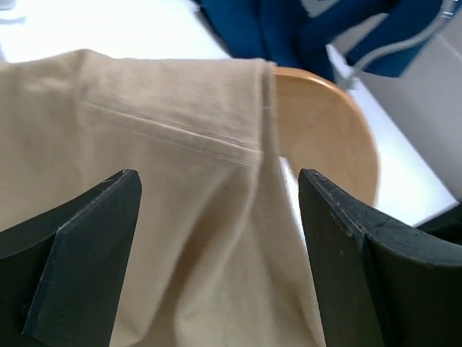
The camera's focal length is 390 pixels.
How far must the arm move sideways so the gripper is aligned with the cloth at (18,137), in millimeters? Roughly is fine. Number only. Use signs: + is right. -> -106
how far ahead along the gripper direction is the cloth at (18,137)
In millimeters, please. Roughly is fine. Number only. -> 44
